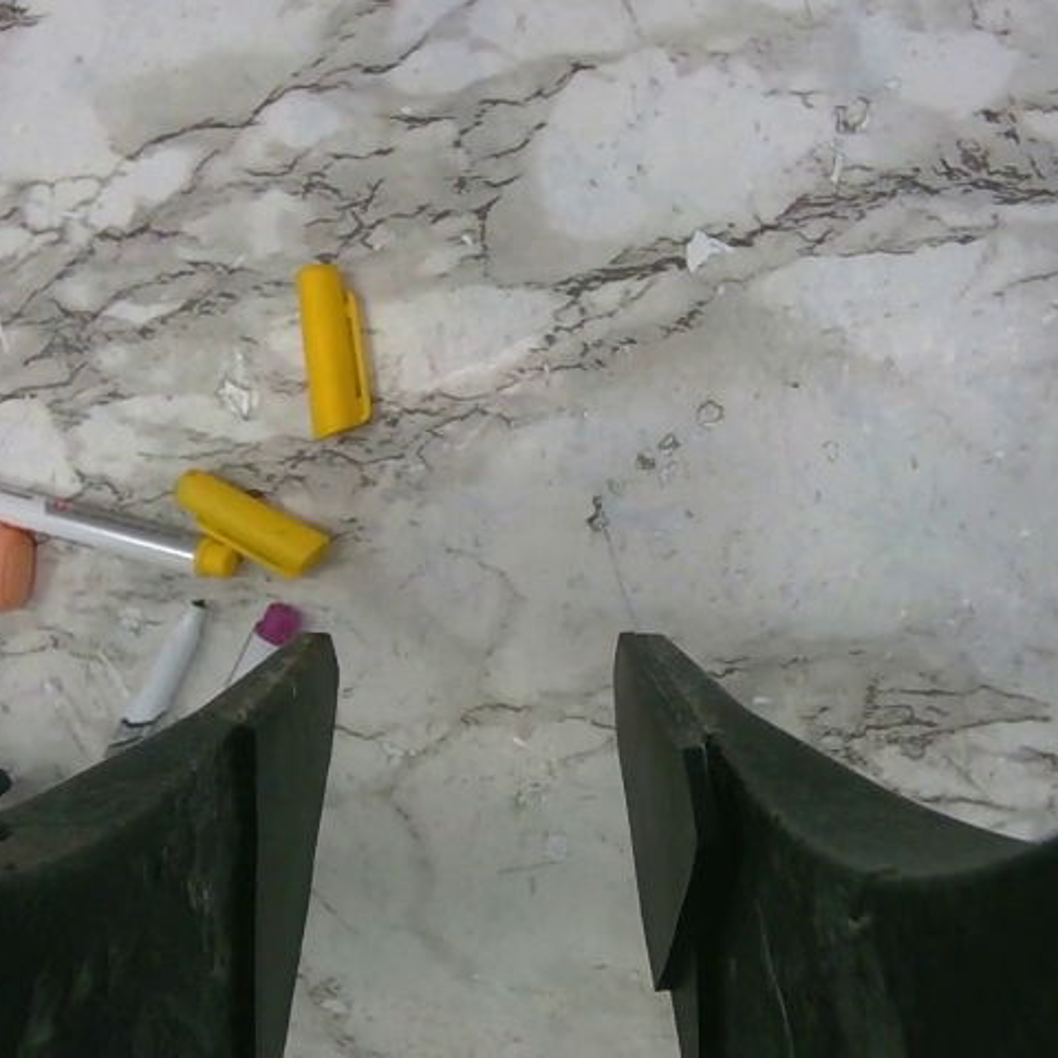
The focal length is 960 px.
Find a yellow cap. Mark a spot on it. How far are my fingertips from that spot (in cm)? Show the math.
Where the fingertips would meet: pixel (476, 653), depth ~ 14.9 cm
Yellow cap: pixel (333, 349), depth ~ 23.2 cm
Forward = object depth - fingertip depth = 23.2 - 14.9 = 8.3 cm
Right of the fingertips ~ -3.9 cm
Down from the fingertips ~ -6.4 cm
Straight-line distance = sqrt(forward**2 + right**2 + down**2) = sqrt(8.3**2 + (-3.9)**2 + (-6.4)**2) = 11.2 cm
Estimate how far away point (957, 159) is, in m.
0.207
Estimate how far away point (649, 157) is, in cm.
22.1
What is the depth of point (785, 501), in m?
0.221
